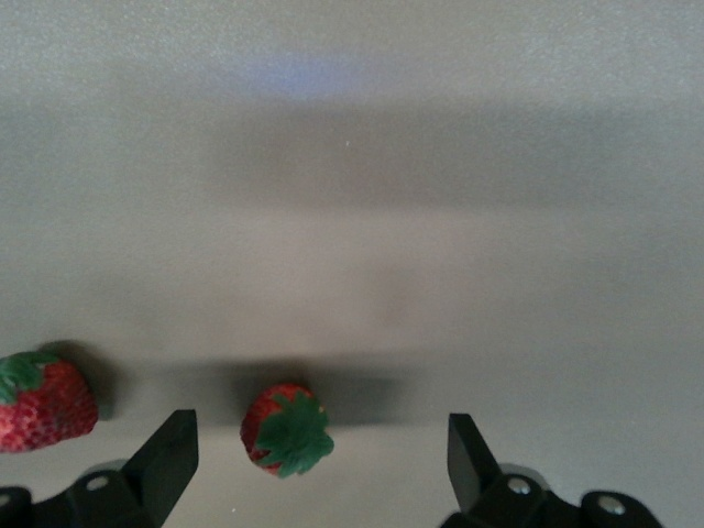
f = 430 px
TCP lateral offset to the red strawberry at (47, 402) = Left by 88 mm
